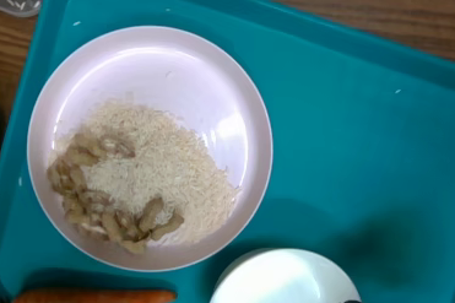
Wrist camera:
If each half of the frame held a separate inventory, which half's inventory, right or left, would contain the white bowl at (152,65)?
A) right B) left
B
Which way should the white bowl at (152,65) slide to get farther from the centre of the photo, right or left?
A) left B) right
A
